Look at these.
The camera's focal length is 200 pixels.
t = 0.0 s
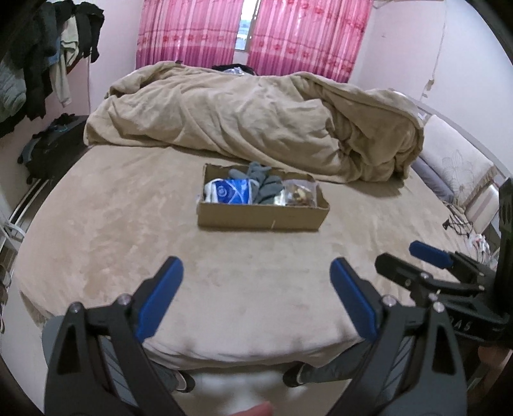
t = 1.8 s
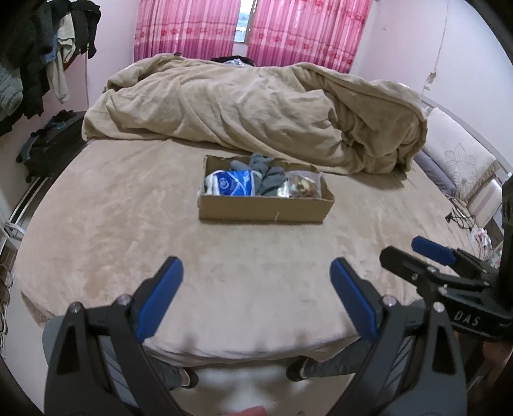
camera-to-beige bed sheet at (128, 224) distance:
30.5 centimetres
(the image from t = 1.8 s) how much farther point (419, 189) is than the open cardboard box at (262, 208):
36.3 centimetres
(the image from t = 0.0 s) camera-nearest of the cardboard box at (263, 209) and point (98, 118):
The cardboard box at (263, 209)
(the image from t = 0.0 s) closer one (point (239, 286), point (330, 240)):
Point (239, 286)
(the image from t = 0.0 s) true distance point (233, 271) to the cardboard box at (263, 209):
11.7 centimetres
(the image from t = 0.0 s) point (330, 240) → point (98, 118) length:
79.3 centimetres
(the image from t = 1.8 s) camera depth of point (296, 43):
191.1 centimetres
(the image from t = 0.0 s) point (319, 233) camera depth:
41.1 centimetres
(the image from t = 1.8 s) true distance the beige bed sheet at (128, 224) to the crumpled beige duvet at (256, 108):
42.2 centimetres
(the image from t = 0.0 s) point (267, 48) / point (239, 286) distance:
280.6 centimetres
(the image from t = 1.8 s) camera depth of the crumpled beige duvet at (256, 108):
48.6 centimetres
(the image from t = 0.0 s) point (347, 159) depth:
60.5 centimetres
